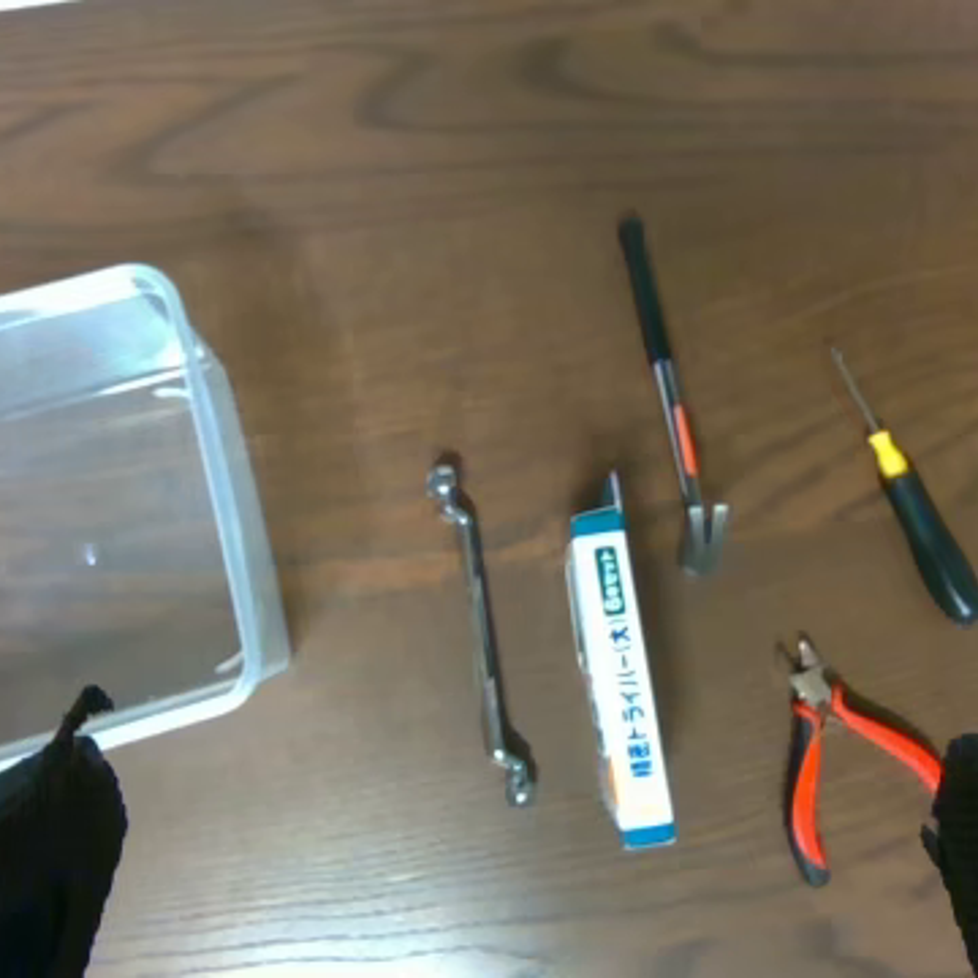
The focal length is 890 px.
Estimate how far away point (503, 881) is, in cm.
41.1
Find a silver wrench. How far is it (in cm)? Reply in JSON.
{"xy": [446, 479], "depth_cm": 43.5}
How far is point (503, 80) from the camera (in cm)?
47.8
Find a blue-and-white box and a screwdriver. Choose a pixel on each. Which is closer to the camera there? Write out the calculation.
Blue-and-white box: at (601, 582), depth ≈ 35.7 cm
Screwdriver: at (941, 558), depth ≈ 41.7 cm
Depths: 35.7 < 41.7
Answer: blue-and-white box
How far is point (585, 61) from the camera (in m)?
0.480
